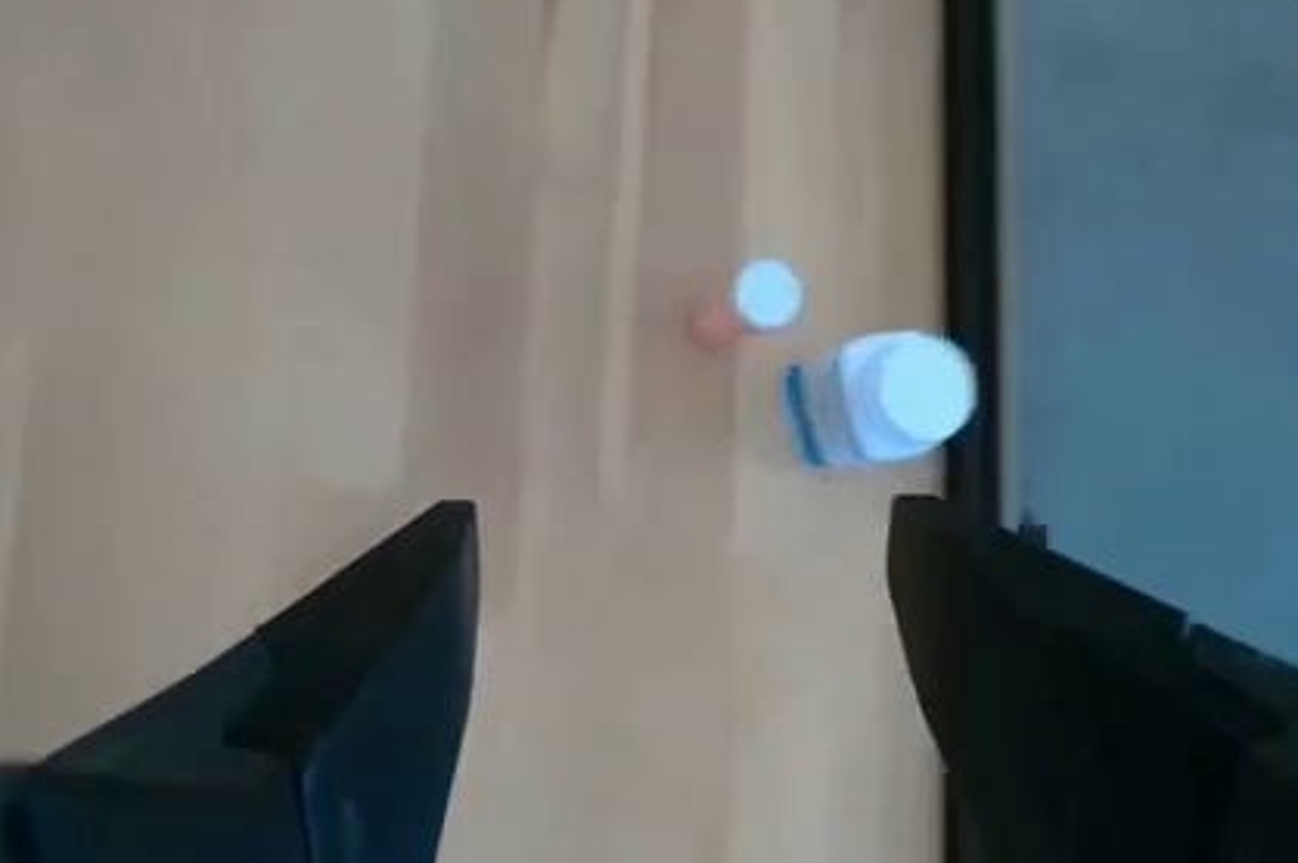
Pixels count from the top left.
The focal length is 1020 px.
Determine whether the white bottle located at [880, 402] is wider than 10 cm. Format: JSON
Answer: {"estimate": false}
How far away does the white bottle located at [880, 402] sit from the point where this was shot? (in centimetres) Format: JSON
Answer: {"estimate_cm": 36.8}
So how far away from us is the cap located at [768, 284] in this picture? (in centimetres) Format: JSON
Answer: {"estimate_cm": 38.7}
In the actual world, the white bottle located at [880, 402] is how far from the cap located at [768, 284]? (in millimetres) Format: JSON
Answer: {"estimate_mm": 61}
